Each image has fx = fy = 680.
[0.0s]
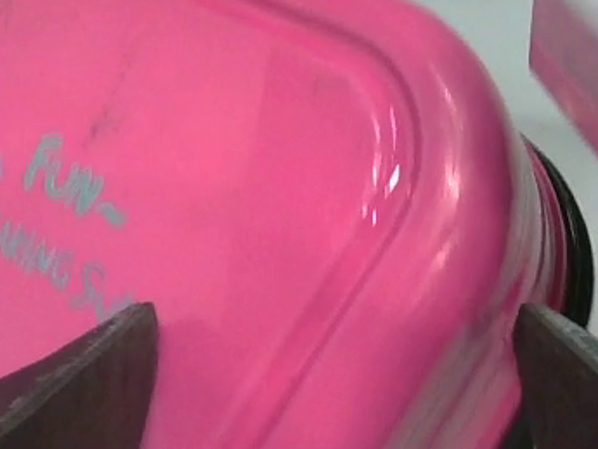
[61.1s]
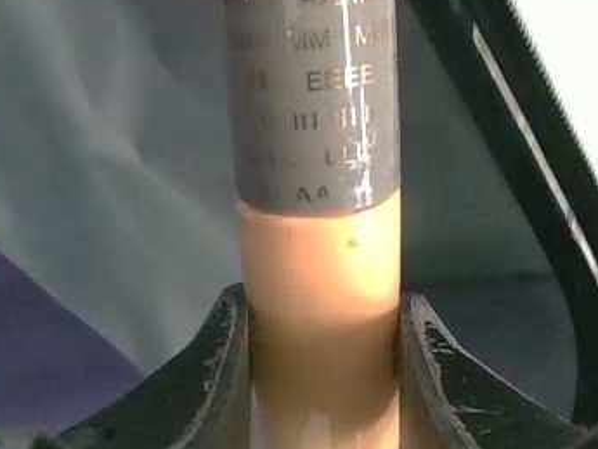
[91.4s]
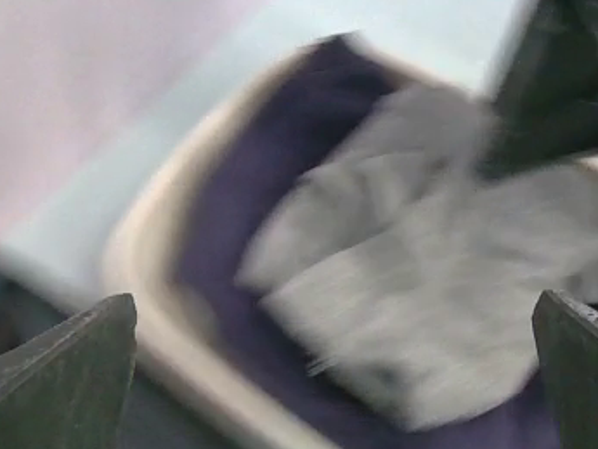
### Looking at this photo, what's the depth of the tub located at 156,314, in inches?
It's about 16.9 inches away.

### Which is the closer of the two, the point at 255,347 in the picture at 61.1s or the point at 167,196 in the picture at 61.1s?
Looks like the point at 255,347 in the picture at 61.1s.

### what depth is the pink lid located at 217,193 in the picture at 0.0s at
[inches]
Maybe 5.9 inches.

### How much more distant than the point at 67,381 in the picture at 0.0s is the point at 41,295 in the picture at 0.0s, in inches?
by 2.4 inches

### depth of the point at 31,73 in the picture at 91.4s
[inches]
18.8 inches or so.

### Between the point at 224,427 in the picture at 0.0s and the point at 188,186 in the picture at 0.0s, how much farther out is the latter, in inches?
About 0.9 inches further away.

